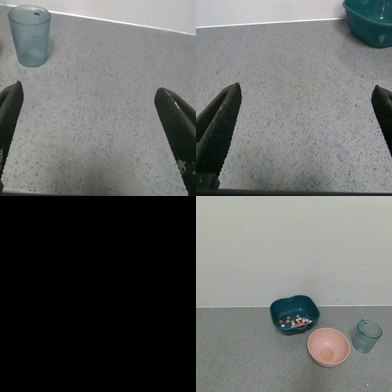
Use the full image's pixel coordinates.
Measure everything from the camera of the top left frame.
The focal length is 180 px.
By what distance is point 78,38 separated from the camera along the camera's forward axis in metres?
0.52

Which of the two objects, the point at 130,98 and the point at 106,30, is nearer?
the point at 130,98

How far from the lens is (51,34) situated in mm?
510

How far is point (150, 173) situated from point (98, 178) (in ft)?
0.28

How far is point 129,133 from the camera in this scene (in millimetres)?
344

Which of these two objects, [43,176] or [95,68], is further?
[95,68]

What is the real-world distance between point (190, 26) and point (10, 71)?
1.979 ft

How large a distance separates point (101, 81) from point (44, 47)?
14.8cm

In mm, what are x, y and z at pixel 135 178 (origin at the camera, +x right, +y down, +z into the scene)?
(57, 126, 289)

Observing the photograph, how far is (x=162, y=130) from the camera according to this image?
365mm

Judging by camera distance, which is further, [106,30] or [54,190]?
[106,30]

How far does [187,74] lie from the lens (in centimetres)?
50.7

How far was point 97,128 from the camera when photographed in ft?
1.10

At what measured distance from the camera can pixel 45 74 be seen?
39.9cm

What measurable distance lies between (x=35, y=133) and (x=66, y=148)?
0.194ft

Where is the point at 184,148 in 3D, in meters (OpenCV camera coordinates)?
(0.042, 0.025, 0.096)

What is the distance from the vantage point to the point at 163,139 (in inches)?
13.86
